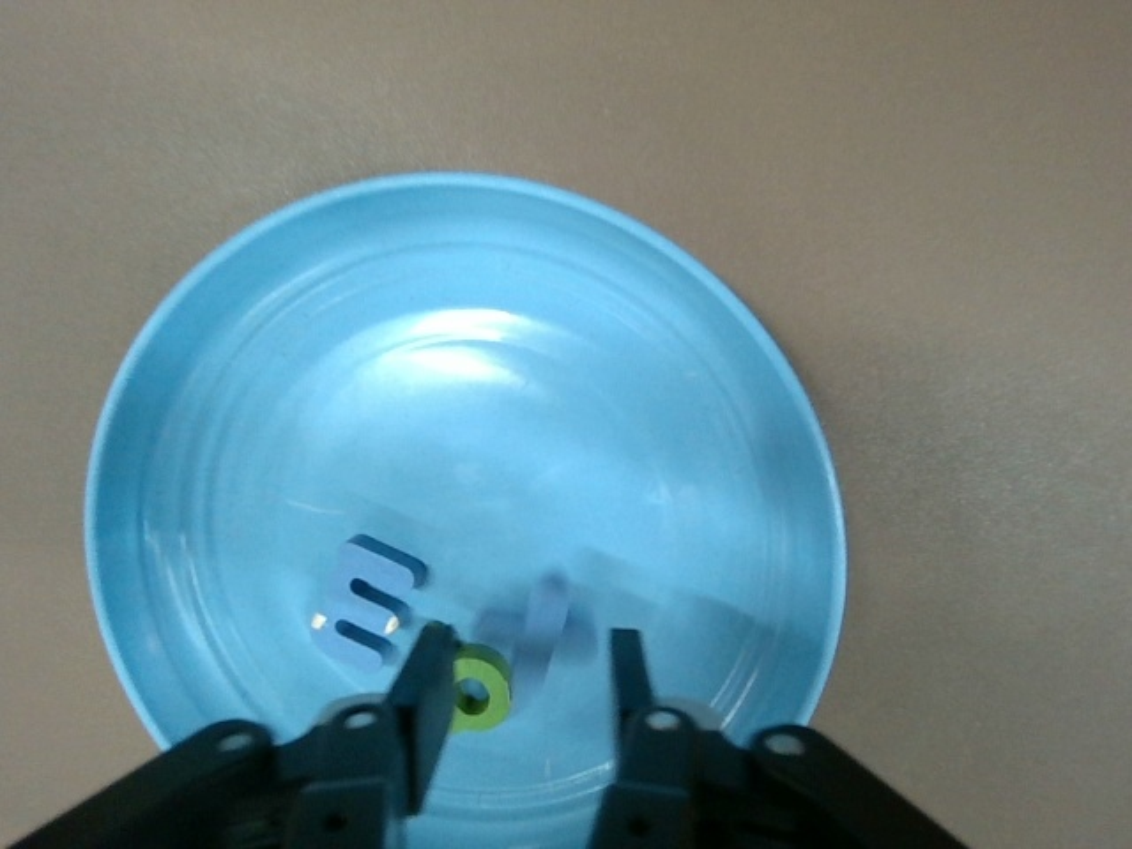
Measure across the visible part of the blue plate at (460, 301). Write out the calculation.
Physical span: about 19.7 cm
Edge pixels: (85, 511), (841, 511)
Span in the image = 841 - 85 = 756 px
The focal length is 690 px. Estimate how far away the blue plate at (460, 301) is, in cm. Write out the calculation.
Depth = focal length * physical span / span in the image = 690 * 19.7 / 756 = 18.0 cm
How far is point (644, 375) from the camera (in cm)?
18.3
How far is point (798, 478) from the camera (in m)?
0.175
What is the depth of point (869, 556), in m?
0.196
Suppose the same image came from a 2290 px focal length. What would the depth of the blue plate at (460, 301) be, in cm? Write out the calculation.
Depth = focal length * physical span / span in the image = 2290 * 19.7 / 756 = 59.7 cm
